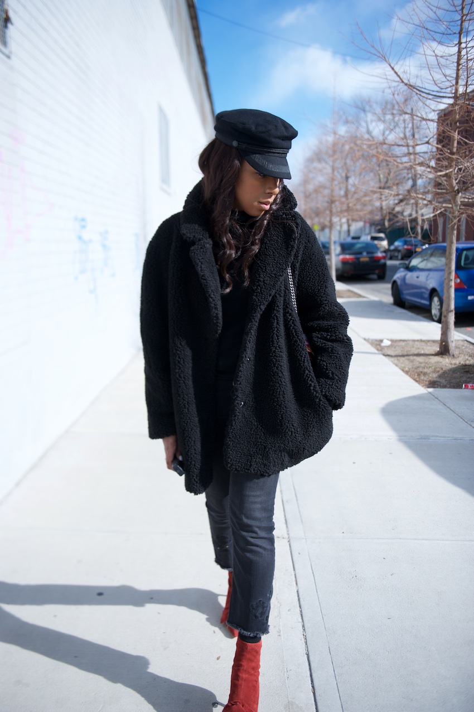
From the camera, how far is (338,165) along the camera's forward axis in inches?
612

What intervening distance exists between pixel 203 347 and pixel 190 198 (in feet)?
1.70

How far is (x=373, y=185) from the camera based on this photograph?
352 inches

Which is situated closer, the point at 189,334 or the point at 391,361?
the point at 189,334

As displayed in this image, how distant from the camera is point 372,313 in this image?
444 inches

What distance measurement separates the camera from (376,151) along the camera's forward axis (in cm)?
640

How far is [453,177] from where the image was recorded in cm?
607

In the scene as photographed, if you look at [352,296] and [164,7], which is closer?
[164,7]

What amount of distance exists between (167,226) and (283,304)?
50 centimetres

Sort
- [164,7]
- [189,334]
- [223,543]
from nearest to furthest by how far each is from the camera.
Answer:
[189,334]
[223,543]
[164,7]

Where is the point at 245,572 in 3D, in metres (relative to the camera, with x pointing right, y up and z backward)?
(0.03, -0.73, -1.86)

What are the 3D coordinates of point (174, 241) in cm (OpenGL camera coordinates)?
(-21, 38, -183)

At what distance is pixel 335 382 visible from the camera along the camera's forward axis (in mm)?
1836

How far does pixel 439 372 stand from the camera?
623 cm

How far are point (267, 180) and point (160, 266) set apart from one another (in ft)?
1.54

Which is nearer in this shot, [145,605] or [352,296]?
[145,605]

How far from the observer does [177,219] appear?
1.87 meters

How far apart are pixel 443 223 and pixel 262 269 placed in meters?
9.63

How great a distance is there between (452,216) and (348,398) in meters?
2.66

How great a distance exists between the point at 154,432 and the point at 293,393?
1.75 ft

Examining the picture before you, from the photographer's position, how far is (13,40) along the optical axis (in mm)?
3486

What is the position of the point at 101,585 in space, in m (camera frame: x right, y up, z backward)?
(-0.63, -1.07, -2.56)

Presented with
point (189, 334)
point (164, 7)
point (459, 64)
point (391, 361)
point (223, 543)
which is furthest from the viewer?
point (164, 7)
